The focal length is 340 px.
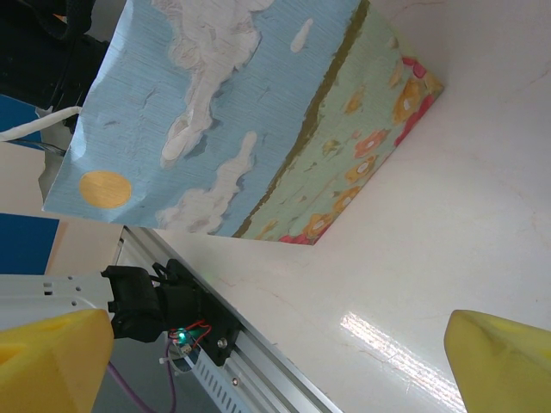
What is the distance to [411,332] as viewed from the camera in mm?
302

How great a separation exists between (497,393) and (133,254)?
698mm

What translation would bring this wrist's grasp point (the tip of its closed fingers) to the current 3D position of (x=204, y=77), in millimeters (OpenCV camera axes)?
(-39, -104, 92)

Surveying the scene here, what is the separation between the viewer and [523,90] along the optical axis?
0.272m

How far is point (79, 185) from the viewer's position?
201 mm

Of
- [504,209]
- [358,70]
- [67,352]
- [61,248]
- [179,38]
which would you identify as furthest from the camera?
[61,248]

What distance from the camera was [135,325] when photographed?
406 mm

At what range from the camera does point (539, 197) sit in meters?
0.255

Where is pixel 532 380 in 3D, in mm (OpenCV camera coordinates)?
(49, 33, 64)

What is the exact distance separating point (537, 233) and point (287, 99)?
0.696 ft

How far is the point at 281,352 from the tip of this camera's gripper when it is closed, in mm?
335

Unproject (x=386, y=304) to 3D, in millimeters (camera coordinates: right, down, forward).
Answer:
(108, 94, 323)

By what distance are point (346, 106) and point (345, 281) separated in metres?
0.187

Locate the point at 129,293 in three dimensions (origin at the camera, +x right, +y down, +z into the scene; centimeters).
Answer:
(-17.6, 10.7, 41.0)

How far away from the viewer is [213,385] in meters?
0.470

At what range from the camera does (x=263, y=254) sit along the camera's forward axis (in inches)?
17.36

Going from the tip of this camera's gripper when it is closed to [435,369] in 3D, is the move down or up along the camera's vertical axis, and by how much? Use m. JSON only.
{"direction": "down", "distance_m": 0.105}

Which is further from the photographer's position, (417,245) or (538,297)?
(417,245)

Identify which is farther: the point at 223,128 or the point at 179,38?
the point at 223,128

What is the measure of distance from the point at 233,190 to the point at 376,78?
13.5 centimetres

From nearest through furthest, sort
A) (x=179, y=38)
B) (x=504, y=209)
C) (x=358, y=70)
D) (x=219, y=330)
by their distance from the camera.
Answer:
1. (x=179, y=38)
2. (x=358, y=70)
3. (x=504, y=209)
4. (x=219, y=330)

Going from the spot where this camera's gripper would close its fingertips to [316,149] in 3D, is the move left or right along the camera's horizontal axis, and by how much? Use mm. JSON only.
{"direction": "right", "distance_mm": 32}

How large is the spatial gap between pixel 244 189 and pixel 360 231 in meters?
0.151

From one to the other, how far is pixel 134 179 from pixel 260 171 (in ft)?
0.289

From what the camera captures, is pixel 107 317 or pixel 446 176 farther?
pixel 446 176

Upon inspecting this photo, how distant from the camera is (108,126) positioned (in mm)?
183

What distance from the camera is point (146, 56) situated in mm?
166
